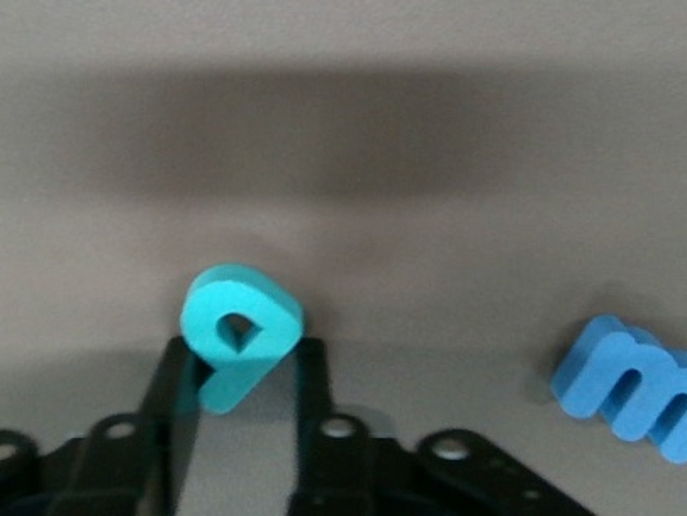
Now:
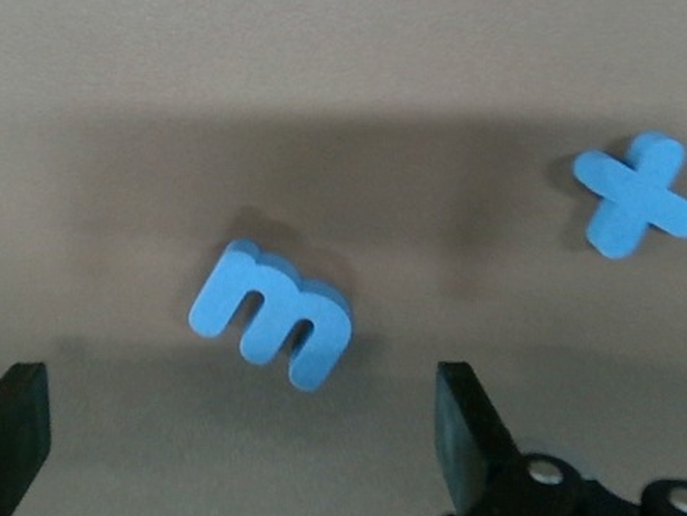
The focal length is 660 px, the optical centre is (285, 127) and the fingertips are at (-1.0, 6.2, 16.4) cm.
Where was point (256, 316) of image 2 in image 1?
[633, 395]
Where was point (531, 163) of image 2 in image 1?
out of view
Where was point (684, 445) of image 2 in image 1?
out of view
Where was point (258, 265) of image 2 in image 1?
[638, 345]
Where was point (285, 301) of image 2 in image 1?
[664, 378]
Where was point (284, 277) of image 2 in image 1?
[664, 354]
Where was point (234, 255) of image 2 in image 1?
[614, 336]
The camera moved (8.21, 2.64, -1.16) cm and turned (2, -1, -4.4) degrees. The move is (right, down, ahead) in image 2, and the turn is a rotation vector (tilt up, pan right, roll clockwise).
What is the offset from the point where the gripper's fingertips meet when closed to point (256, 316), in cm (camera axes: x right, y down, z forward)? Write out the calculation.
Match in image 1: (633, 395)
Lens distortion: small
Without the rotation = (633, 395) rotated by (-2, 1, 4.4) degrees = (630, 452)
Shift in x = 630 - 256 = 374 px
Pixels from centre = 630 - 285 = 345 px
Depth = (focal length * move right - pixels from centre * move ahead) / shift = (660 * 8.21 - 345 * (-1.16)) / 374 = (5418.6 - (-400.2)) / 374 = 5818.8 / 374 = 15.6 cm
Right of the camera = (x - centre x) * depth / focal length = (256 - 285) * 15.6 / 660 = -0.7 cm
Down from the camera = (y - centre y) * depth / focal length = (316 - 127) * 15.6 / 660 = 4.5 cm
From the fingertips = (right, down, depth) - fingertips = (-0.7, 4.5, 15.6) - (-1.0, 6.2, 16.4) = (0.3, -1.7, -0.8) cm
If I closed now, would that point be between the fingertips? no
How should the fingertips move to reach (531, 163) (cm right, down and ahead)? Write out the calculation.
Match in image 1: out of view, so can't triangulate
Depth: about 15.1 cm
Right of the camera = (x - centre x) * depth / focal length = (531 - 285) * 15.1 / 660 = 5.6 cm
Down from the camera = (y - centre y) * depth / focal length = (163 - 127) * 15.1 / 660 = 0.8 cm
From the fingertips = (right, down, depth) - fingertips = (5.6, 0.8, 15.1) - (-1.0, 6.2, 16.4) = (6.6, -5.4, -1.3) cm
If I closed now, would that point be between the fingertips? no
